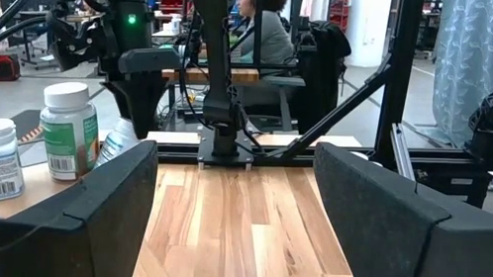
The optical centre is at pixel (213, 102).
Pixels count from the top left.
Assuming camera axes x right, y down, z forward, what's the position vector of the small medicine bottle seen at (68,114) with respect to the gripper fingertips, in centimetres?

(-18.2, -0.4, 27.1)

